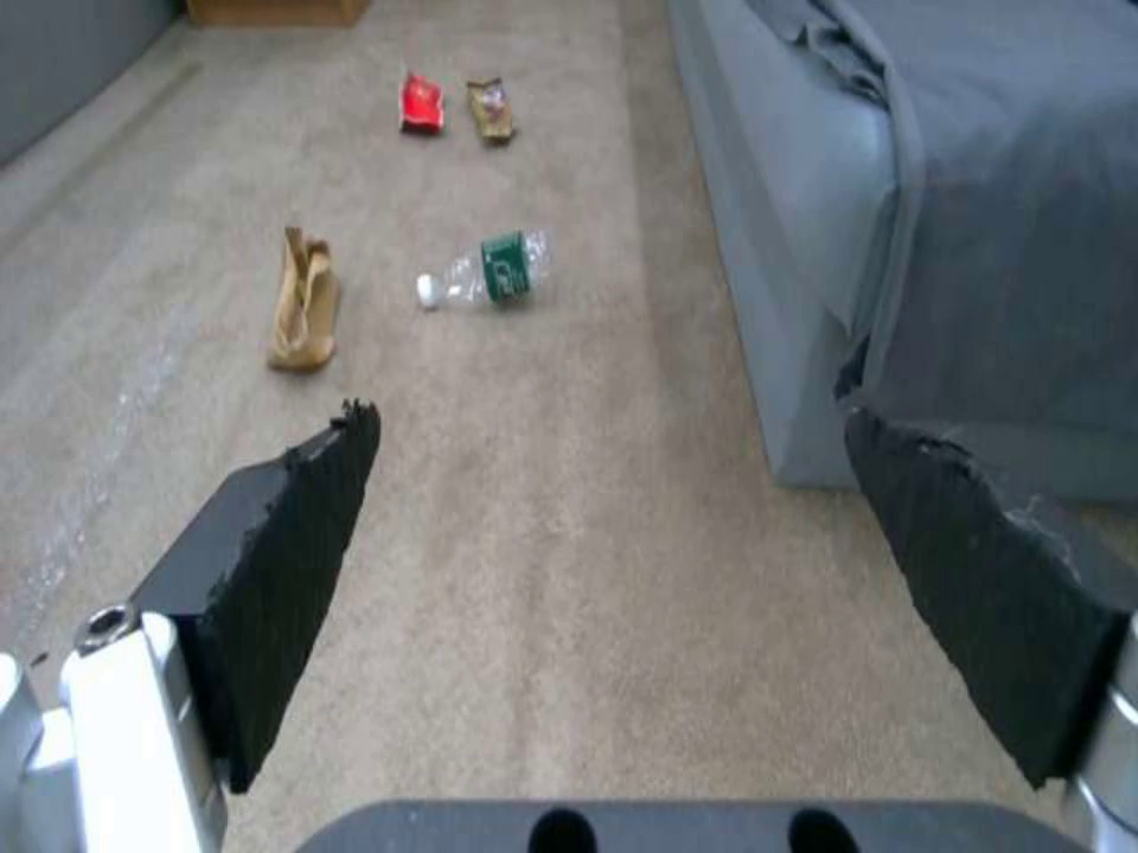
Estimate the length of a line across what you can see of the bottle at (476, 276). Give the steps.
True span ≈ 17.8 cm
Endpoints: (417, 294), (549, 254)
Apparent span = √((549 − 417)² + (294 − 254)²) = 138 px
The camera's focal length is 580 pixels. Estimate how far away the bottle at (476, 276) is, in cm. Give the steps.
Distance from the camera = focal length × true span ÷ apparent span = 580 × 17.8 ÷ 138 = 74.8 cm
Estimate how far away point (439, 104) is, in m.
1.109
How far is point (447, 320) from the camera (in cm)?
76.4
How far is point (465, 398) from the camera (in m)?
0.678
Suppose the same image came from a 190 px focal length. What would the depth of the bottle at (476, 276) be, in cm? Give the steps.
Distance from the camera = focal length × true span ÷ apparent span = 190 × 17.8 ÷ 138 = 24.5 cm
